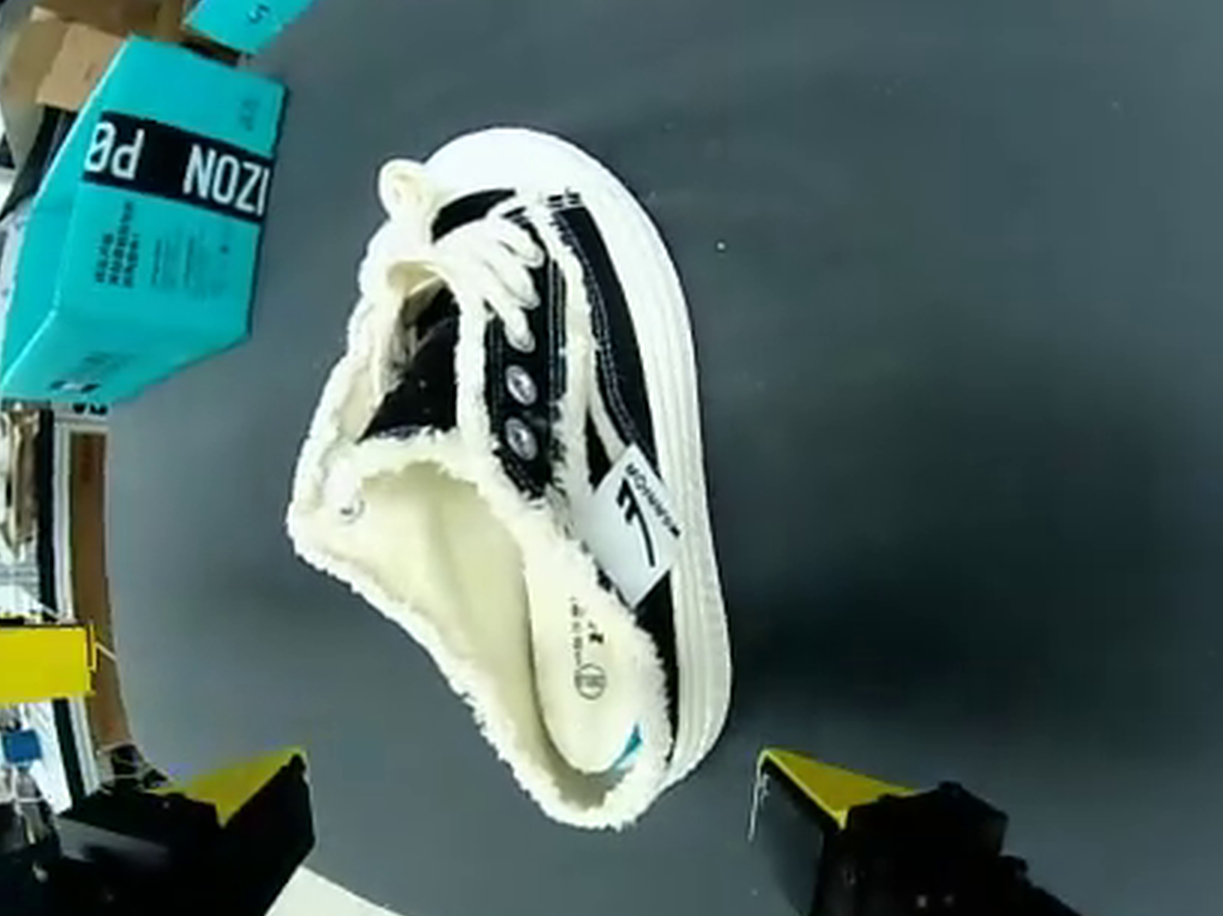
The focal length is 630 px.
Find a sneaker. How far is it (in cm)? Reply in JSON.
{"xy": [515, 476], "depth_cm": 14.8}
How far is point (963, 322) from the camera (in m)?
0.159
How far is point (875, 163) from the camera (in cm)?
17.1
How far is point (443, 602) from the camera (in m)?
0.205
